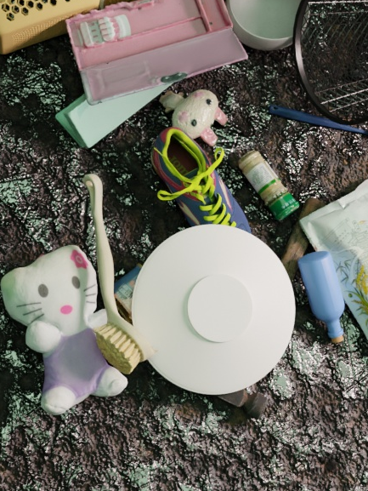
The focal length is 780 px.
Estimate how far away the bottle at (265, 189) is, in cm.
116.2
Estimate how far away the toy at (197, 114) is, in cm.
117.6
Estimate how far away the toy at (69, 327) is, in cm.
103.2
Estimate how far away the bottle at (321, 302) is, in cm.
111.1
